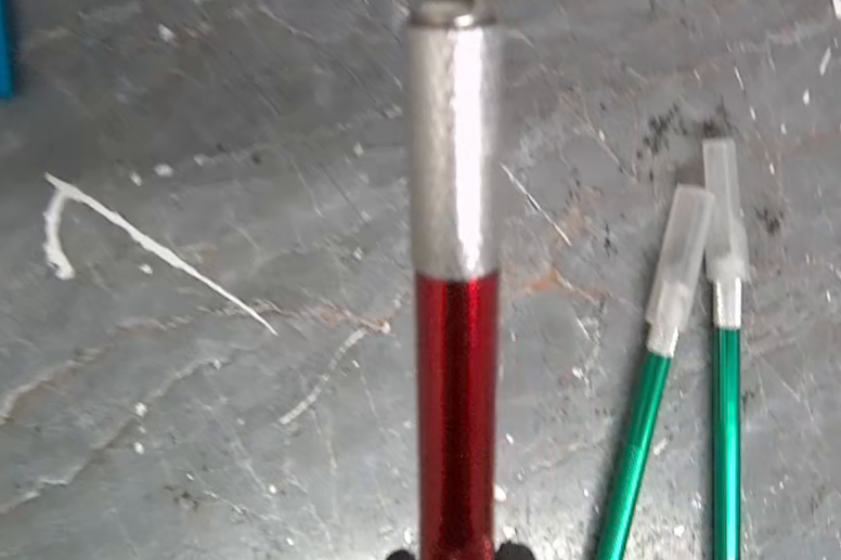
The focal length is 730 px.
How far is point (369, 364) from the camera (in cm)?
20.7
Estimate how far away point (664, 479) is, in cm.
22.6
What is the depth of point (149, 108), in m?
0.20
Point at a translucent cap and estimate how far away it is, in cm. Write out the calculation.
Pixel: (675, 281)
Edges: (659, 354), (697, 187)
Size in pixels = √((697 − 659)² + (354 − 187)²) = 171 px
Actual size ≈ 4.8 cm
Distance from the camera = focal length × actual size ÷ size in pixels = 730 × 4.8 ÷ 171 = 20.5 cm
